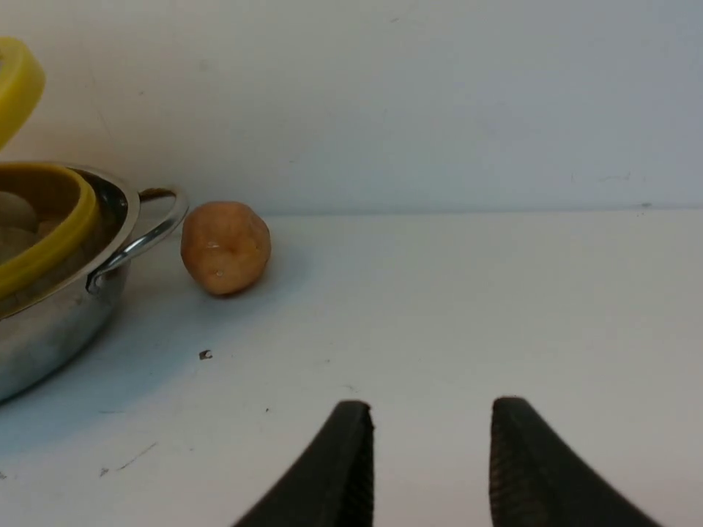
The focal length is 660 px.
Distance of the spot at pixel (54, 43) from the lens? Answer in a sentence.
Its depth is about 56.6 centimeters.
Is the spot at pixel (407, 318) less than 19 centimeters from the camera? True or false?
false
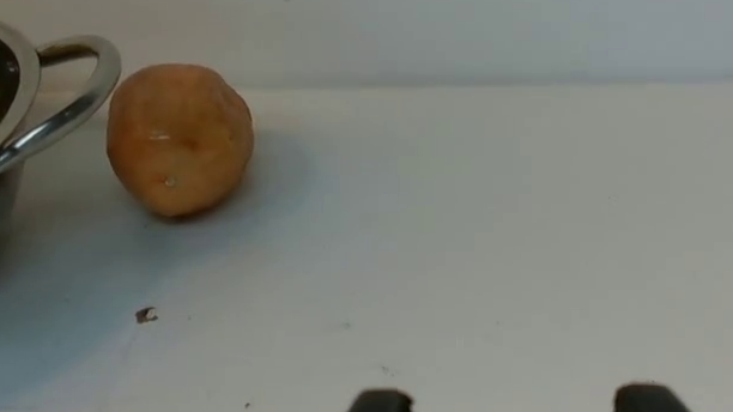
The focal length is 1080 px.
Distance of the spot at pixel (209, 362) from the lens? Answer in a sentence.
Its depth is about 41.2 centimeters.
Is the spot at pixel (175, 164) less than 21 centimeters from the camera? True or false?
false
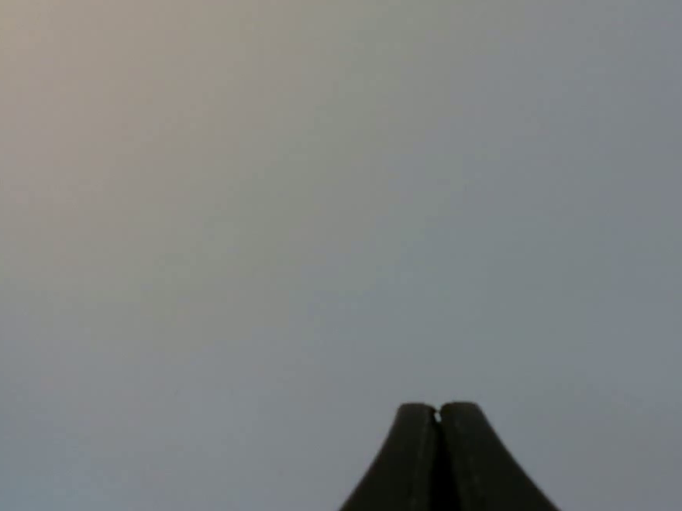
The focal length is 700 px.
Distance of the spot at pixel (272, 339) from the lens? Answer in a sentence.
Its depth is about 55.2 centimeters.
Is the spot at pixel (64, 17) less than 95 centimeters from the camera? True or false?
true
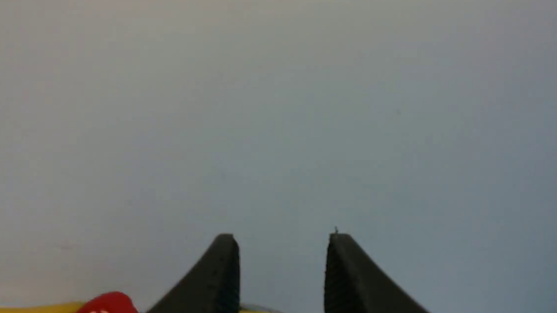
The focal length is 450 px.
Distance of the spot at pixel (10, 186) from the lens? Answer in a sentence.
Its depth is about 48.1 centimeters.
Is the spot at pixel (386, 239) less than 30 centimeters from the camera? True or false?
false
